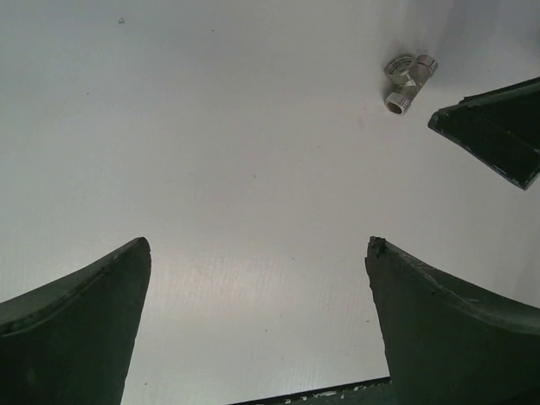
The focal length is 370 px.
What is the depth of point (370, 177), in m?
0.332
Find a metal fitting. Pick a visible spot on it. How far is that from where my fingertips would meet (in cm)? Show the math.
Where the fingertips would meet: at (258, 246), depth ≈ 14.9 cm
Metal fitting: at (409, 68), depth ≈ 31.0 cm
Forward = object depth − fingertip depth = 31.0 − 14.9 = 16.1 cm
Right of the fingertips ≈ 12.5 cm
Down from the fingertips ≈ -13.0 cm
Total distance = √(forward² + right² + down²) = √(16.1² + 12.5² + (-13.0)²) = 24.2 cm
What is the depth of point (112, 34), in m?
0.227
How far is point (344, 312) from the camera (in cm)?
35.4
